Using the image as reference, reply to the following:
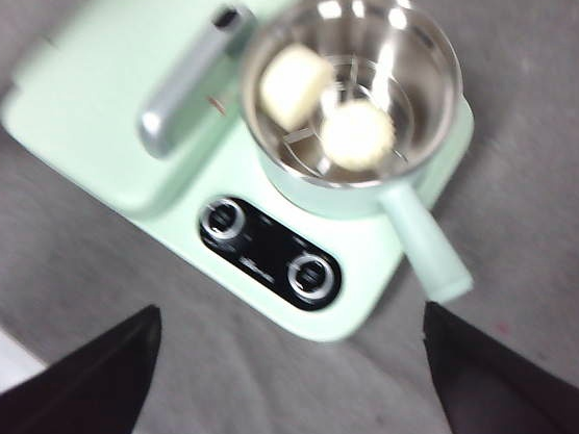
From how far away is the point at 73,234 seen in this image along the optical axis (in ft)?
1.51

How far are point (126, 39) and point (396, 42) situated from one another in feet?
0.76

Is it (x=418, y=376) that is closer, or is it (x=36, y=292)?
(x=418, y=376)

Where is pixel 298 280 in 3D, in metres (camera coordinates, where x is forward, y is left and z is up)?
(0.361, -0.007, -0.049)

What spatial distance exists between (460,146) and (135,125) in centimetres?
26.9

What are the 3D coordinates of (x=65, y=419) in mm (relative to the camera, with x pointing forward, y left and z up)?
(81, 38, -34)

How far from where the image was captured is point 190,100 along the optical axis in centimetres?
36.8

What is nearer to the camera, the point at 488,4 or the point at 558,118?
the point at 558,118

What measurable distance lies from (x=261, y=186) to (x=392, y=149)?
118 mm

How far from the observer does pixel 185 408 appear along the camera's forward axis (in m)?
0.41

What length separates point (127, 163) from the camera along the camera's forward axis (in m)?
0.38

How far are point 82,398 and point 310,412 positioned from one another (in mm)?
347

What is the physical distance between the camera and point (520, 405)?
7.9cm

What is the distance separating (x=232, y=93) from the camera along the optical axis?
0.40m

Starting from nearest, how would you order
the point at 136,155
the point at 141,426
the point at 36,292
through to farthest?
the point at 136,155, the point at 141,426, the point at 36,292

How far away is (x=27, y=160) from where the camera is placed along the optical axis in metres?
0.48

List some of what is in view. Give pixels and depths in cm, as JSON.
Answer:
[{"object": "pleated dome", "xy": [357, 134], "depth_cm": 34.0}, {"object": "smooth cream block", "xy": [295, 84], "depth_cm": 34.7}, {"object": "steamer", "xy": [351, 88], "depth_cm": 38.0}]

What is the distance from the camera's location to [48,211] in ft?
1.53
